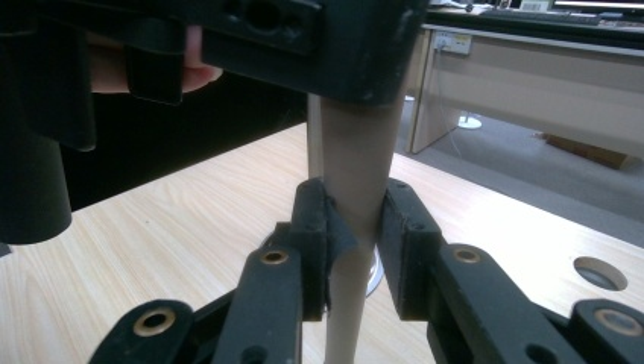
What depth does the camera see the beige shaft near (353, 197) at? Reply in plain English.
It's about 7.9 cm away.
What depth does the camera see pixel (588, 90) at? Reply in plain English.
It's about 122.2 cm away.
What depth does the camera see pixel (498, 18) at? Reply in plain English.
It's about 123.7 cm away.
